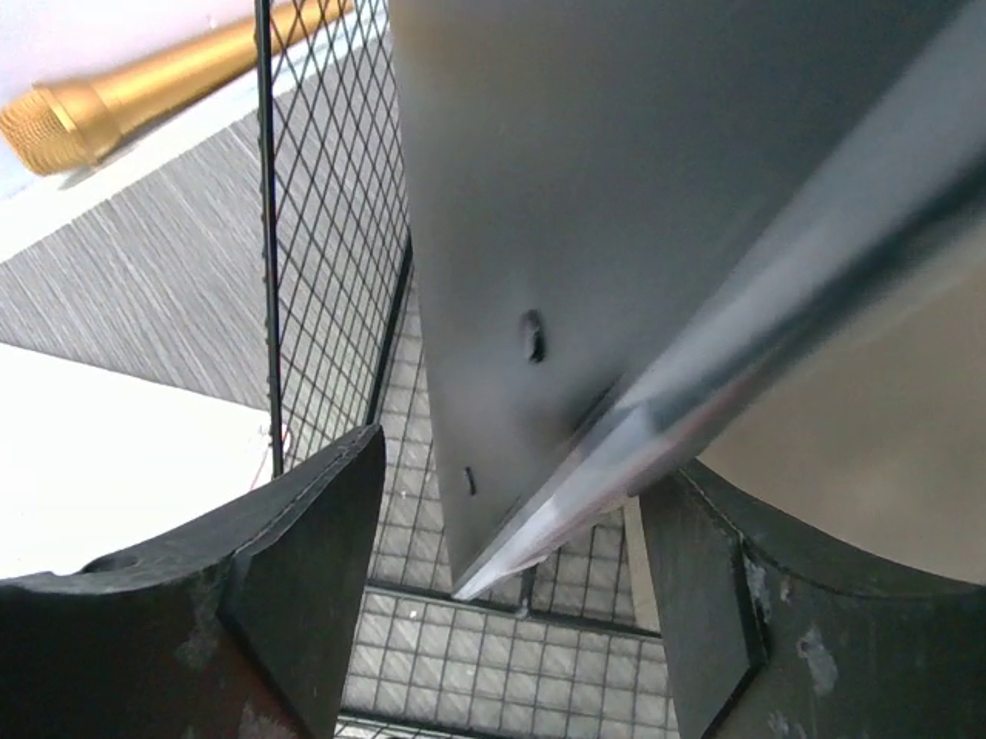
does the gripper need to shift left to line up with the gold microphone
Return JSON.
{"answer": true}
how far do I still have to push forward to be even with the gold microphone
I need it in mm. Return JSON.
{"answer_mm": 266}
